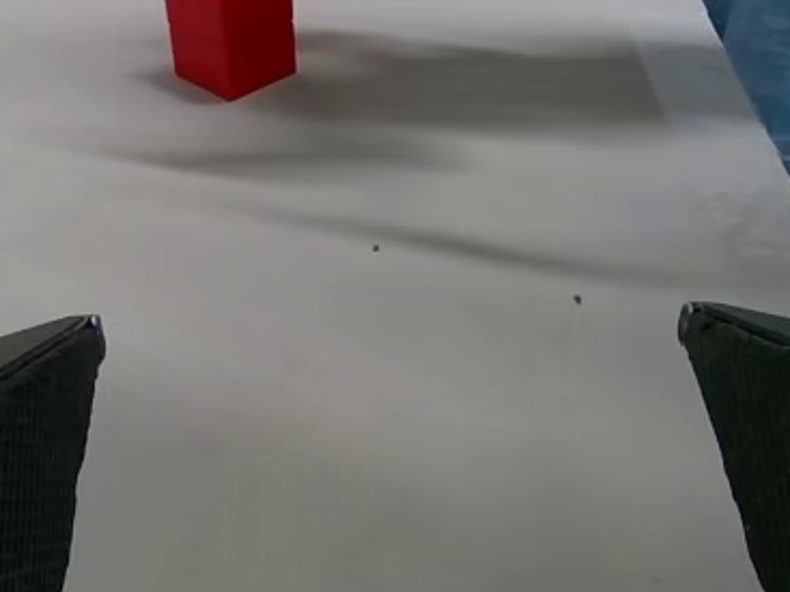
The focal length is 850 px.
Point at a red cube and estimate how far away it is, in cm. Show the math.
Pixel: (229, 9)
Edge pixels: (171, 28), (291, 20)
Size in pixels = √((291 − 171)² + (28 − 20)²) = 120 px
True size ≈ 3.9 cm
Depth = focal length × true size / size in pixels = 850 × 3.9 / 120 = 27.6 cm
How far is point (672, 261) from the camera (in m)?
0.21
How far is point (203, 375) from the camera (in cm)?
17.9
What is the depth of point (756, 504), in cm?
8.6
